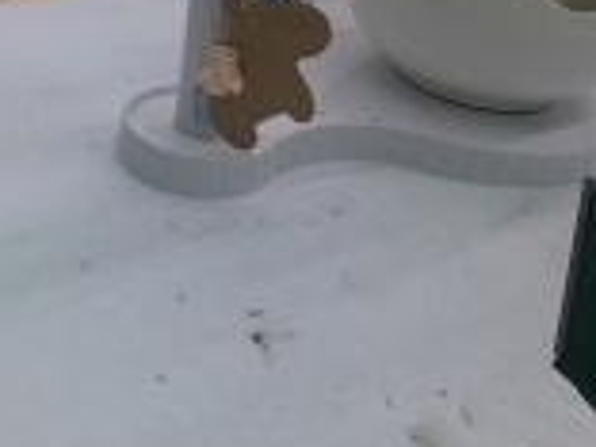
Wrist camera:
Kindly provide the distance between pixel (105, 334) and pixel (280, 433). (in cm) Digits only.
5.6
Determine the distance from pixel (532, 276) to the point @ (257, 66). (in cm) Digits only.
11.5
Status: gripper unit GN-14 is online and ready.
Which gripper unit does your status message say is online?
The status message says gripper unit GN-14 is online.
Which would the camera see as farther away: the point @ (257, 66) or pixel (135, 364)?
point @ (257, 66)
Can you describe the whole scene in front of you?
I see a white surface with dark specks and smudges scattered across it. Toward the top there is a pale, wavy-edged base with an upright post, a flat brown animal-like shape beside the post, and part of a rounded white object that looks like a bowl. A dark object pokes in at the right edge.
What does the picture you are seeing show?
It shows a speckled white surface with a pale curvy-edged stand, a brown cutout-like shape and the lower part of a white, rounded bowl-like object.
